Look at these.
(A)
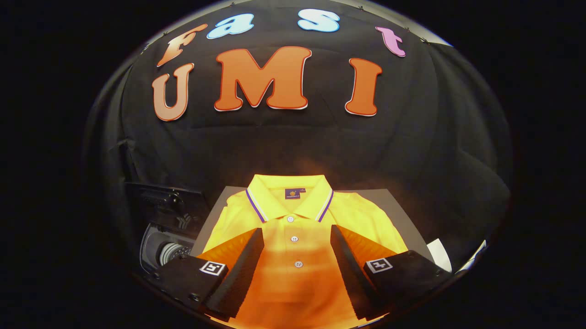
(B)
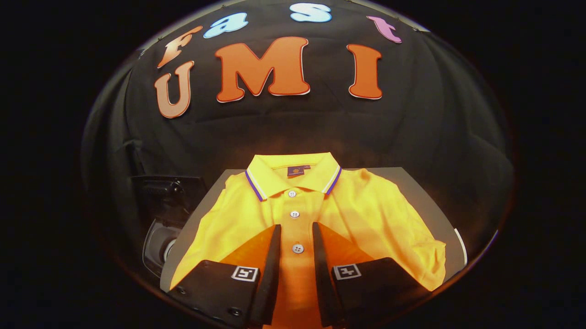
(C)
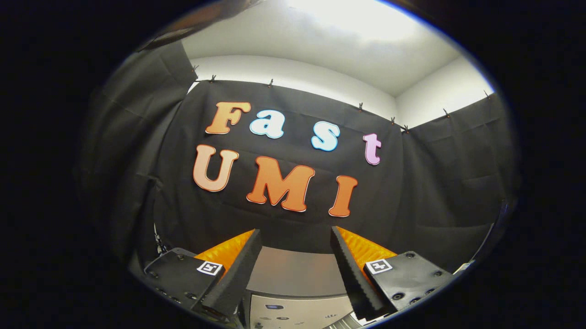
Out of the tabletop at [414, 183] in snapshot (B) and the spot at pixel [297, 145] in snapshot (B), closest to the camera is the tabletop at [414, 183] in snapshot (B).
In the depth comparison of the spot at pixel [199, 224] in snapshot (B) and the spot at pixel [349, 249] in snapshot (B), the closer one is the spot at pixel [349, 249] in snapshot (B).
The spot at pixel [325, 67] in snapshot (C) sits 2016 millimetres from the camera.
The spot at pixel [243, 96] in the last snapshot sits 1006 millimetres from the camera.
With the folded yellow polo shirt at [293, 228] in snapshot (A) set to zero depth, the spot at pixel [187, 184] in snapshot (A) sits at 514 millimetres.
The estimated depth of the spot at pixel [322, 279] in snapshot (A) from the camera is 124 millimetres.
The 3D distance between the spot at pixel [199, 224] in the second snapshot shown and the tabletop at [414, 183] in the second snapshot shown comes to 364 millimetres.
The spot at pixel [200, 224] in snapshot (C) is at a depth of 781 millimetres.
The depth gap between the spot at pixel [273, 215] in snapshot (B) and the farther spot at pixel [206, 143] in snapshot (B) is 432 millimetres.
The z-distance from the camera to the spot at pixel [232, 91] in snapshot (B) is 465 millimetres.
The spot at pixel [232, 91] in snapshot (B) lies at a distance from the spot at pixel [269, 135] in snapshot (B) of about 266 millimetres.
